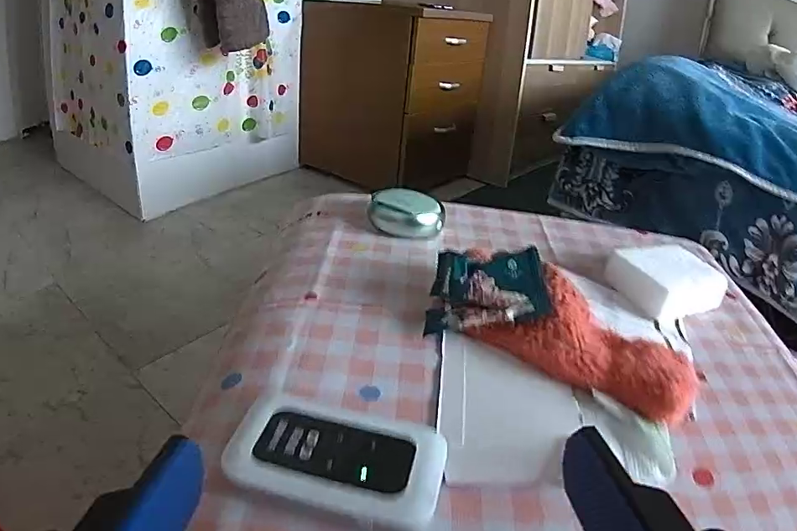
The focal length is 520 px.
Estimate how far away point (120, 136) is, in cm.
127.2
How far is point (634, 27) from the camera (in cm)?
211.2
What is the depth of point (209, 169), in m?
1.461
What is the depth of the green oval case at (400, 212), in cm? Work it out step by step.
Real span ≈ 6.7 cm
Edges: (366, 207), (443, 220)
Span in the image = √((443 − 366)² + (220 − 207)²) = 78 px
Distance = focal length × real span ÷ span in the image = 520 × 6.7 ÷ 78 = 44.7 cm
